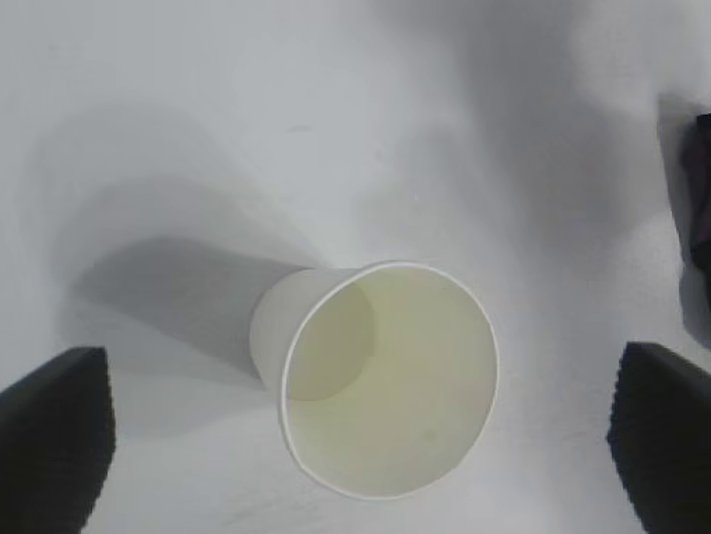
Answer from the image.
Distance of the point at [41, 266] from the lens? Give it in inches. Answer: 9.2 inches
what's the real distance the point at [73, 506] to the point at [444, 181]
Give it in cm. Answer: 20.1 centimetres
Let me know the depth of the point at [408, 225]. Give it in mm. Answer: 280 millimetres
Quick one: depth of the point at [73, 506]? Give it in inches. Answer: 4.4 inches
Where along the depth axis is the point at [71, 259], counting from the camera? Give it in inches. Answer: 9.3 inches
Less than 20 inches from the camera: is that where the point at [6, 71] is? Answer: yes
